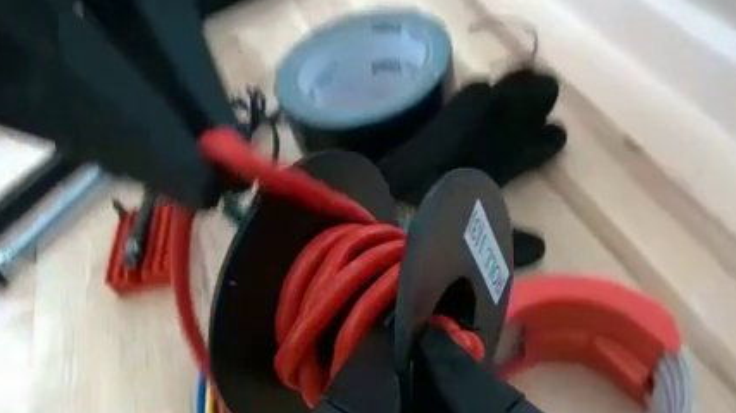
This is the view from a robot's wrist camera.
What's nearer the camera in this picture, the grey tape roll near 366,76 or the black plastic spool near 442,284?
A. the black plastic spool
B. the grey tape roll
A. the black plastic spool
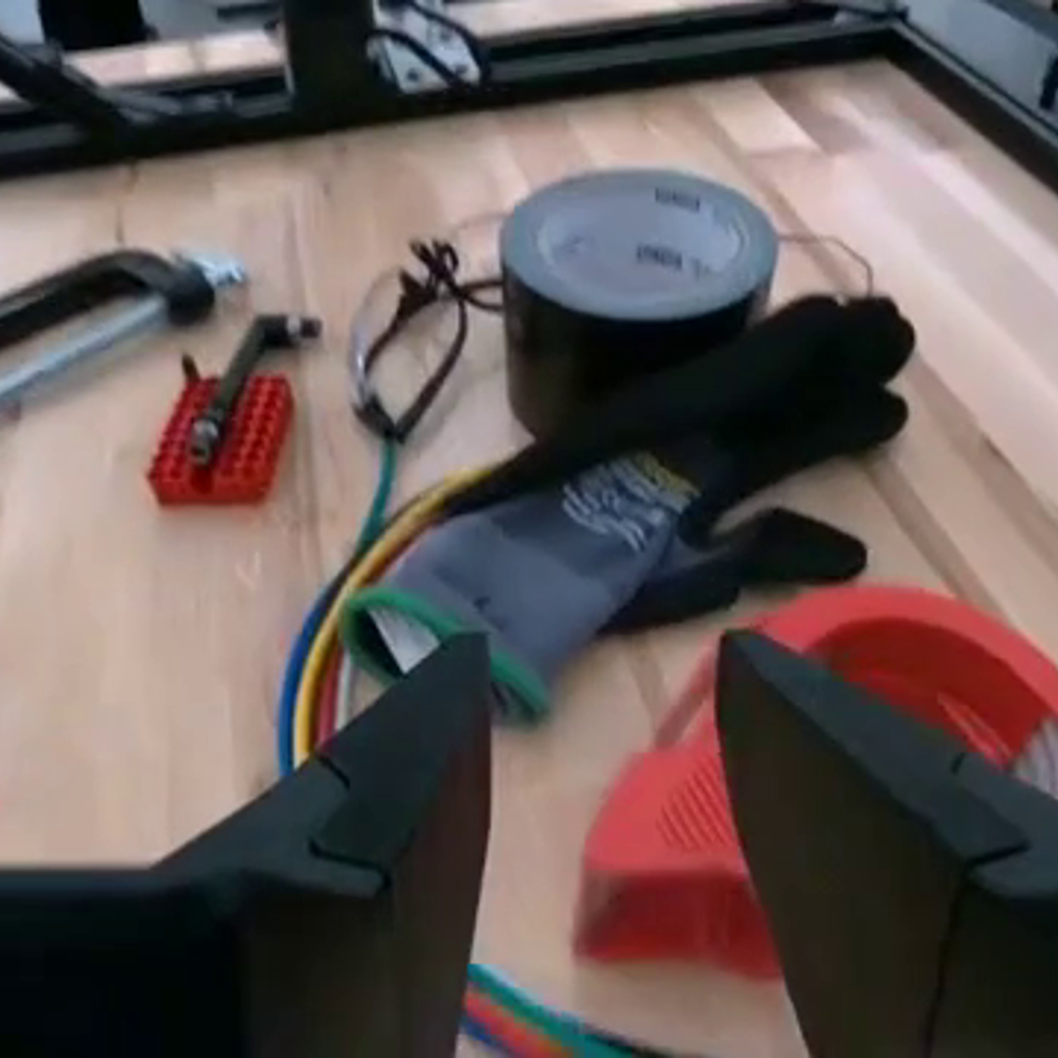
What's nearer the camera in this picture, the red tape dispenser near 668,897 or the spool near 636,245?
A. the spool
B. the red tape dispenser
B. the red tape dispenser
